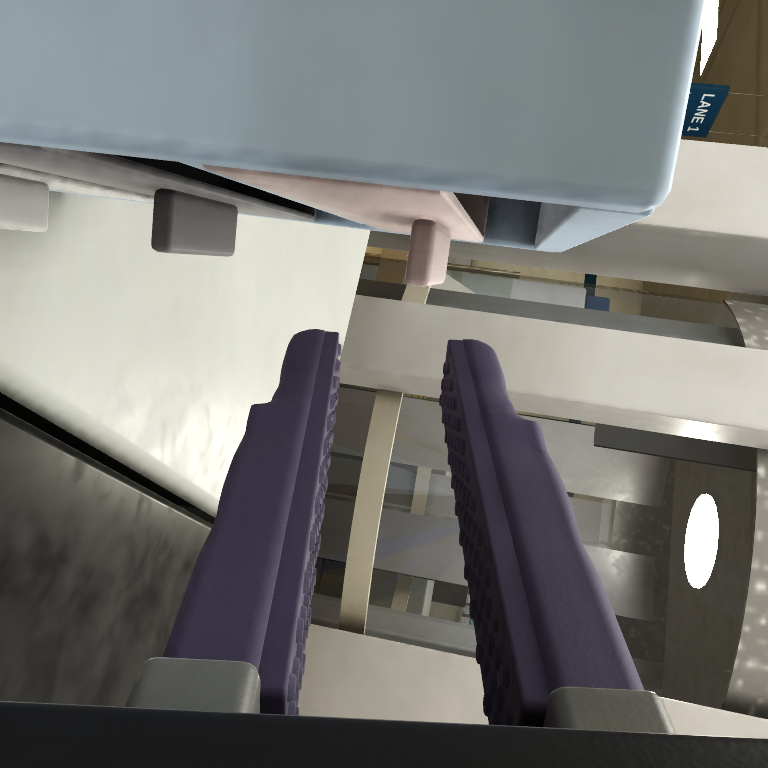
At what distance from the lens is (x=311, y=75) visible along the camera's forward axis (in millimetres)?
105

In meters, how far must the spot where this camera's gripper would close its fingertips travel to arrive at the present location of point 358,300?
1.618

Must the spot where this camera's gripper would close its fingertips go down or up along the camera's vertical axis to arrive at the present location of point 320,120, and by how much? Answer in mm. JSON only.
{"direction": "up", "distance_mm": 35}

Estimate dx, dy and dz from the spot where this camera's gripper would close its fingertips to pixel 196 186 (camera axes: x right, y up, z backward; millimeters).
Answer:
(-53, 50, -26)

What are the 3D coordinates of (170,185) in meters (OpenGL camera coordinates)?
(-0.056, 0.052, -0.185)

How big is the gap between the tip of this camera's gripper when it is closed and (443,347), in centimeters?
154.6

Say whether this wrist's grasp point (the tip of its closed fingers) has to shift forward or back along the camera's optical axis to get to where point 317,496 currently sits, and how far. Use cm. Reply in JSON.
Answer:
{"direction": "back", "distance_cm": 5.9}

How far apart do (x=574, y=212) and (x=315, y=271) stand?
712 mm

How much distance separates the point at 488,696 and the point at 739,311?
2188 mm

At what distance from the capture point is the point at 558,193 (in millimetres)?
103

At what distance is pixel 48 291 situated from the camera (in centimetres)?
34.6

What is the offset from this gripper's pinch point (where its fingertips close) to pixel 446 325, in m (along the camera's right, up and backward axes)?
(0.151, 0.139, -1.558)

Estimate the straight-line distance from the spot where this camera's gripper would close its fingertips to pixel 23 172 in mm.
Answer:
151

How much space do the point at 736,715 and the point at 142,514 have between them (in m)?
1.582

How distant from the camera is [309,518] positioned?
101 mm

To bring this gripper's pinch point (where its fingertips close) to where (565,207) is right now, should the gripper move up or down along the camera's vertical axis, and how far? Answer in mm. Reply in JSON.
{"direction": "up", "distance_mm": 31}

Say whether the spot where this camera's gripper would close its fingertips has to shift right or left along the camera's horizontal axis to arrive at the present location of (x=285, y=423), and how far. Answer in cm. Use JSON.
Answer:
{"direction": "left", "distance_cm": 1.9}

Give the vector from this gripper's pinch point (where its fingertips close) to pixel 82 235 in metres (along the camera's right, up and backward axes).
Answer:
(-0.158, 0.073, -0.198)

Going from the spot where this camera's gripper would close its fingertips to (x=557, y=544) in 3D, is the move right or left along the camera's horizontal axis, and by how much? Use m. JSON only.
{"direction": "right", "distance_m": 0.023}

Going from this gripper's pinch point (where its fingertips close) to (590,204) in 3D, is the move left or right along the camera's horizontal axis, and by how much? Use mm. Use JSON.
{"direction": "right", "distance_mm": 29}
